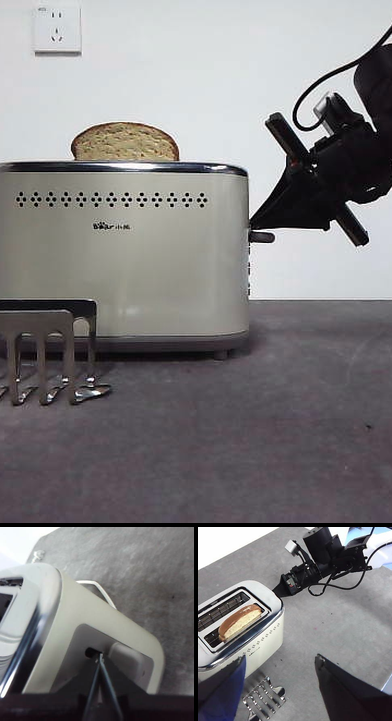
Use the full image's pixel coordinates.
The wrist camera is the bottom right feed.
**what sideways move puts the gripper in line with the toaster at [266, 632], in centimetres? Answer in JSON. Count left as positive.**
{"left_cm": 3.4}

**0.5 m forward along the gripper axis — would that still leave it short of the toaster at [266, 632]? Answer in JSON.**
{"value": false}

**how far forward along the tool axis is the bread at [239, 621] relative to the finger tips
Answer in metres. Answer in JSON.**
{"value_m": 0.235}

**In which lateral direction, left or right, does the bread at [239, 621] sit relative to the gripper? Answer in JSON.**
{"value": "left"}

